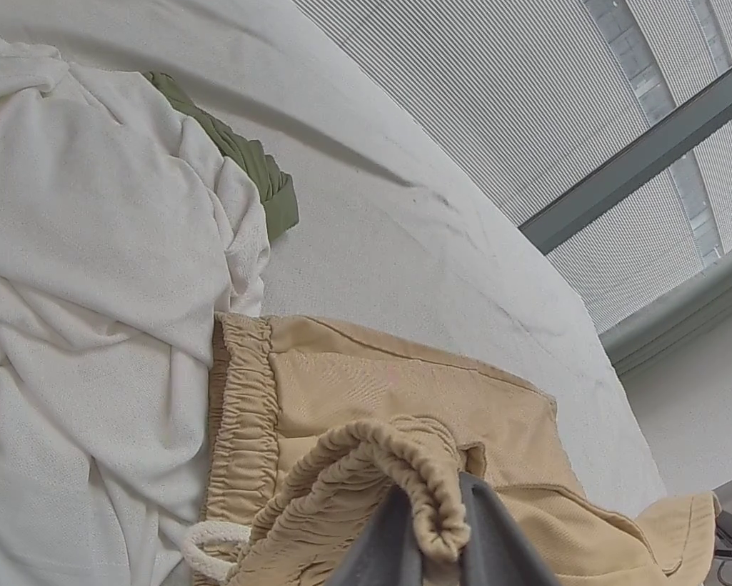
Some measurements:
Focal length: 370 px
From the viewpoint of this photo, pixel x=585, y=176 is forty-nine inches away.
Between pixel x=414, y=56 and pixel x=567, y=58, the distance is twenty inches.
From the camera's viewpoint, the closer of pixel x=168, y=539 and pixel x=567, y=58 is pixel x=168, y=539.
The camera sees pixel x=401, y=499 at a depth of three inches.
